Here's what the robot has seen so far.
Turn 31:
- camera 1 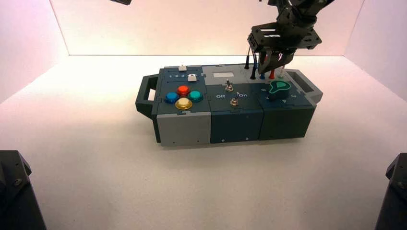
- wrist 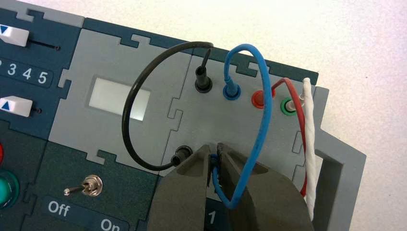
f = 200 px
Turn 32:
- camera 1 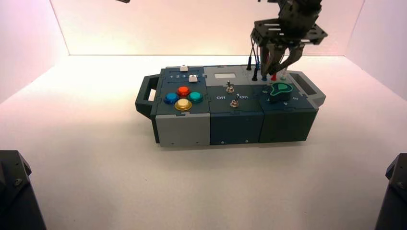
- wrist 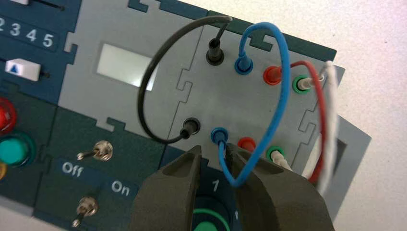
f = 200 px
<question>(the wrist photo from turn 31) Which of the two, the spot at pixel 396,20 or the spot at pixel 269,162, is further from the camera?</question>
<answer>The spot at pixel 396,20</answer>
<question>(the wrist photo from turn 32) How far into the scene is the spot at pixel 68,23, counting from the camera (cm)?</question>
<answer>Roughly 16.4 cm</answer>
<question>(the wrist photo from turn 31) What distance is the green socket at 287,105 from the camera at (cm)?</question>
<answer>Roughly 15.1 cm</answer>
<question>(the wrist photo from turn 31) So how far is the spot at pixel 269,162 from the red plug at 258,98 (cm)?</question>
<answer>Roughly 4.9 cm</answer>
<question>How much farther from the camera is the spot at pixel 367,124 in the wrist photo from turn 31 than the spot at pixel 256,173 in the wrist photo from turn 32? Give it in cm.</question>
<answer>14.2 cm</answer>
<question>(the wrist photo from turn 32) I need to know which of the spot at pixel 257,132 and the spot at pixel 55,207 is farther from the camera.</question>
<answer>The spot at pixel 55,207</answer>
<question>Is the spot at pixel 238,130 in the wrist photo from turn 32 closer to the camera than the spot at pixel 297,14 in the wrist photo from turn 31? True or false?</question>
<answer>True</answer>
